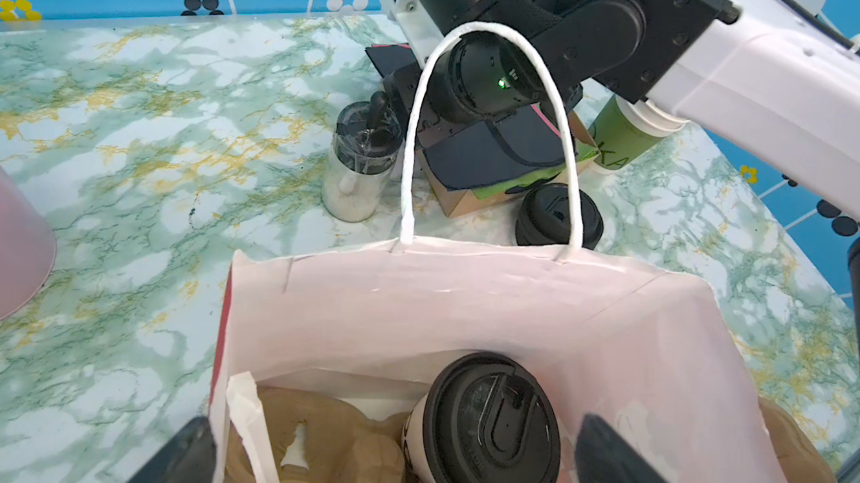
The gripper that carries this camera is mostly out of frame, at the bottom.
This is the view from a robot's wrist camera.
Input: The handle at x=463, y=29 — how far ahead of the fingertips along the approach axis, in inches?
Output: about 7 in
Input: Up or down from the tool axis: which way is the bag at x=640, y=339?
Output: down
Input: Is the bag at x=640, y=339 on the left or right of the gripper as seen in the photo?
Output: right
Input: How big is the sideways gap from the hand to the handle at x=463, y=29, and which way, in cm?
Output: 4 cm right
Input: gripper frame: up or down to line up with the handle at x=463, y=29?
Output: up
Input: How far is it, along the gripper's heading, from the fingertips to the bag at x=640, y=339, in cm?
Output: about 11 cm
